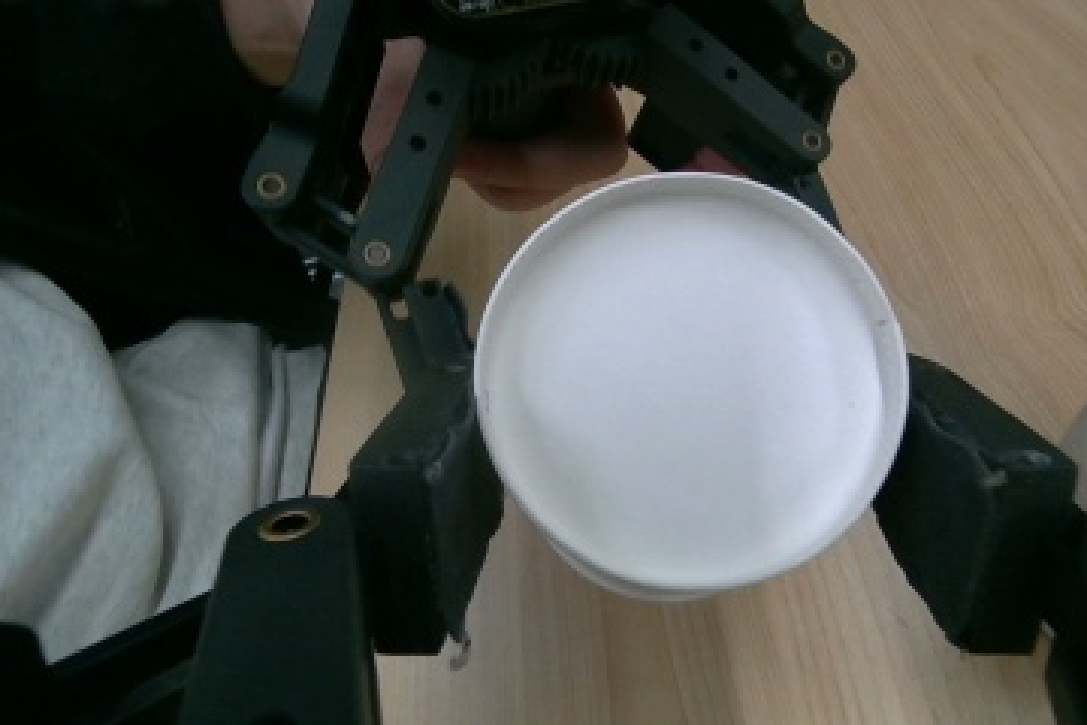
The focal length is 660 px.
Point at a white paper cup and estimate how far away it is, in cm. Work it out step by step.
Pixel: (692, 364)
Endpoints: (542, 529), (839, 232)
Size in the image = √((839 − 542)² + (529 − 232)²) = 420 px
True size ≈ 5.4 cm
Depth = focal length × true size ÷ size in the image = 660 × 5.4 ÷ 420 = 8.5 cm
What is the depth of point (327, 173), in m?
0.134
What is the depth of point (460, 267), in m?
0.330
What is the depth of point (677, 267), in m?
0.087
